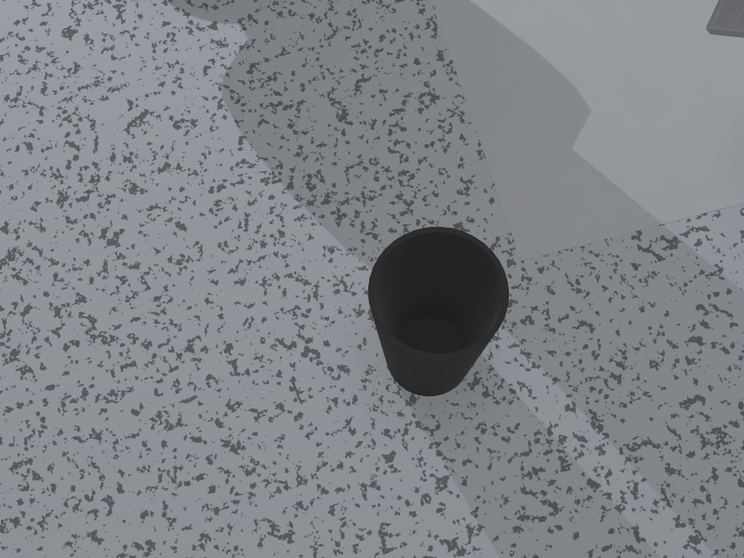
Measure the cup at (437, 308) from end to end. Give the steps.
Actual span ≈ 6.8 cm
Endpoints: (376, 327), (507, 288)
Span in pixels = sqrt((507 - 376)^2 + (327 - 288)^2) = 137 px
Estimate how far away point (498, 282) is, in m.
0.627
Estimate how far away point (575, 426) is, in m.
0.709
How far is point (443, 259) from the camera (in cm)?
65.9
